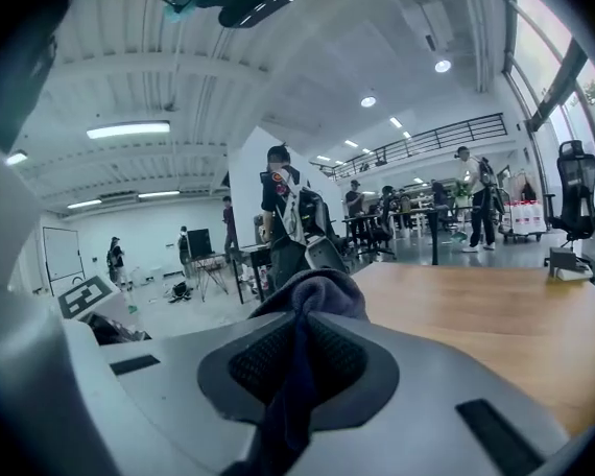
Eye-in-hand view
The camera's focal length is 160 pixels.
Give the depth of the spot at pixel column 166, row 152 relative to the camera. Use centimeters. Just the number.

228.4

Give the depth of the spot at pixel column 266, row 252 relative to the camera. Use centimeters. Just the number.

145.4

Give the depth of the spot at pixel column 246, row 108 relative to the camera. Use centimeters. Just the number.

177.7

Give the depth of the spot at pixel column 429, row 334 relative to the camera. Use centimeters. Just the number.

24.9

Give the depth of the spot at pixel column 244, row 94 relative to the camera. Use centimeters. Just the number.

163.3

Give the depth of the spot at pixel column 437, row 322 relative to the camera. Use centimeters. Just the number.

27.3

